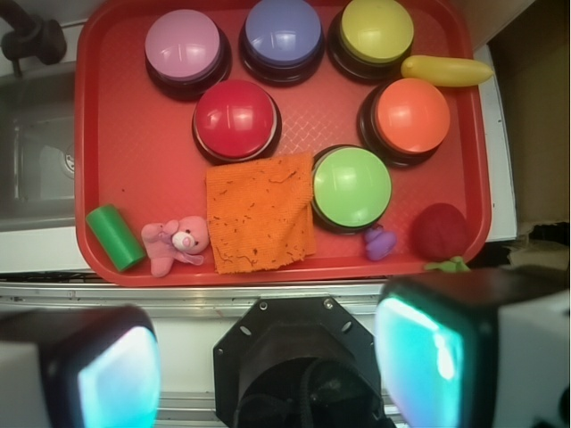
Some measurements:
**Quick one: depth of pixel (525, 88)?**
about 27.3 cm

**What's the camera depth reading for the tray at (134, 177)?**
about 28.6 cm

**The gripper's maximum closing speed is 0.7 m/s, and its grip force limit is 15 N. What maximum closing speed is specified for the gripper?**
0.7 m/s

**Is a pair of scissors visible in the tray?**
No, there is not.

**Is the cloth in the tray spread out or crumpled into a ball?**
Spread out

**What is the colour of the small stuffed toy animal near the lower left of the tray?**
The small stuffed toy animal is pink.

